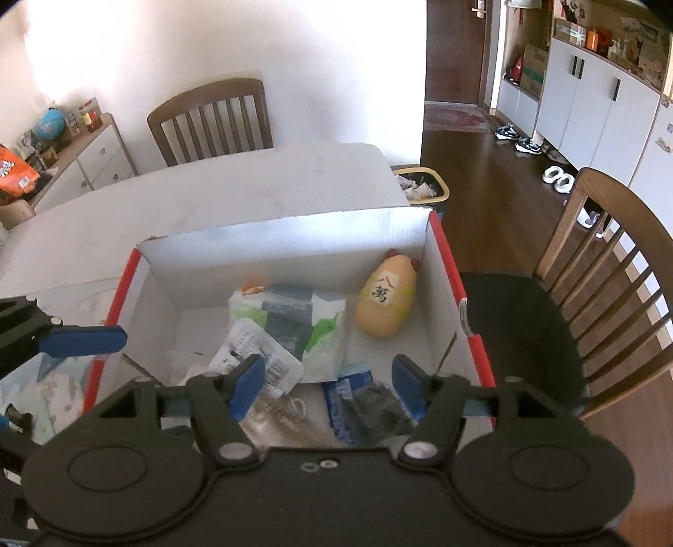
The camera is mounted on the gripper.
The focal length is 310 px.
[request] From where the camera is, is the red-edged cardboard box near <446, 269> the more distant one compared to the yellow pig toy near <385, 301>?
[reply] No
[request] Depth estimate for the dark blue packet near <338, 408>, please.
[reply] Approx. 25.1 centimeters
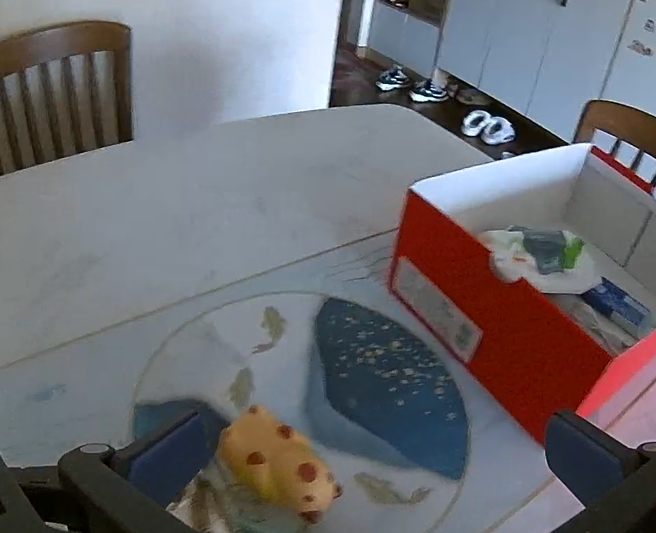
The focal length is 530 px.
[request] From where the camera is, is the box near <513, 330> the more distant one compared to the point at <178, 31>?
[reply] No
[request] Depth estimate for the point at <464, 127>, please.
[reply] Approx. 249.3 centimeters
